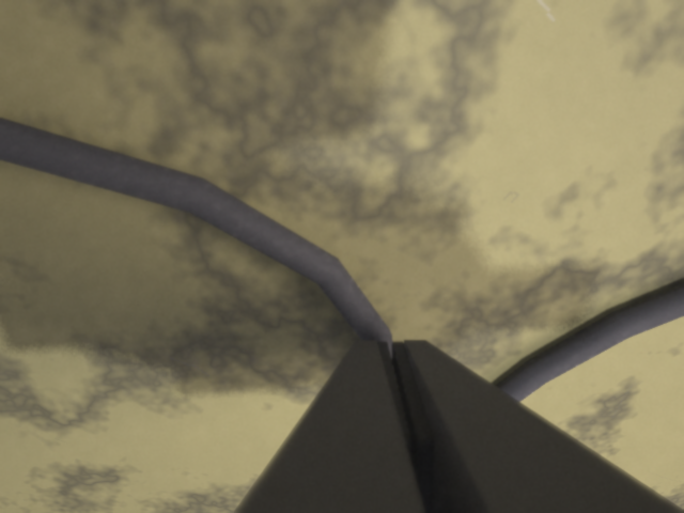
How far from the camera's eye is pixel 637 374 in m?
0.12

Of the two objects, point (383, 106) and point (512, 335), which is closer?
point (383, 106)

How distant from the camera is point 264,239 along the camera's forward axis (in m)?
0.08

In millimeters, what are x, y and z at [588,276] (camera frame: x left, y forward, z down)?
(-56, 101, 5)

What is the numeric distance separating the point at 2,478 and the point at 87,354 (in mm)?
61

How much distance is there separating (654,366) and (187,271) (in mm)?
123

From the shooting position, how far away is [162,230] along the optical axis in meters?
0.09

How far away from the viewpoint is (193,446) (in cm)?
12.5

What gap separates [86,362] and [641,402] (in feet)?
0.49

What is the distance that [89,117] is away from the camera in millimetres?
75

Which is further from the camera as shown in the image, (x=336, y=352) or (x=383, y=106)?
(x=336, y=352)

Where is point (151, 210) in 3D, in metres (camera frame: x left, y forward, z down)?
(0.037, 0.085, -0.009)

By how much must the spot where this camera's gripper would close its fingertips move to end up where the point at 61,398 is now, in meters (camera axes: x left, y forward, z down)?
(0.081, 0.015, 0.010)

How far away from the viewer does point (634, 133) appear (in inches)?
3.26

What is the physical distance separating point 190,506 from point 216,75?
133 mm

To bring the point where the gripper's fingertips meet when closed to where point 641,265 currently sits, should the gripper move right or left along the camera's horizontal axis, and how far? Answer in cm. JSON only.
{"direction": "right", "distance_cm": 5.8}

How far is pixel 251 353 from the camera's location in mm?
107

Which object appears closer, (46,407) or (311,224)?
(311,224)

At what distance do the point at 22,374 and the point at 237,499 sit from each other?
7.5cm

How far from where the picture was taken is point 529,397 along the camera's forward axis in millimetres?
123

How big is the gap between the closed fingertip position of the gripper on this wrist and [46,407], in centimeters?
8.9

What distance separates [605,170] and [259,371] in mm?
89

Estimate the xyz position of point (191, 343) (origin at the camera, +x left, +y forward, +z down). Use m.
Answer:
(0.036, 0.104, 0.021)

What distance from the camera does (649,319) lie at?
0.331ft
